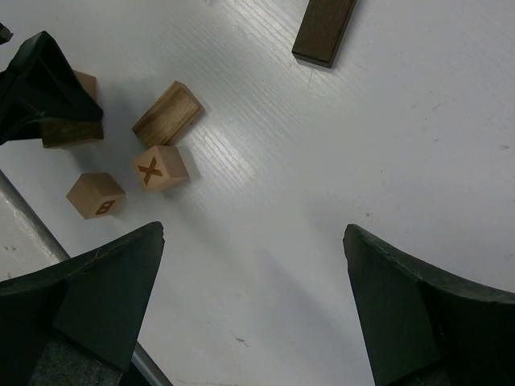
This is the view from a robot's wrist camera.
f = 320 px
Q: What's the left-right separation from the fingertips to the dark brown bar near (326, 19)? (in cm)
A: Right 4.8 cm
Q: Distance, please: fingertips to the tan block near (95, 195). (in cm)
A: Roughly 18.8 cm
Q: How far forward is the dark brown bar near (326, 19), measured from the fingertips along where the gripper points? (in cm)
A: Roughly 15.2 cm
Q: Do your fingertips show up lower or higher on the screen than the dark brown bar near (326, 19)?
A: Lower
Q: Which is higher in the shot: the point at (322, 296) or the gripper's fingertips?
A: The gripper's fingertips
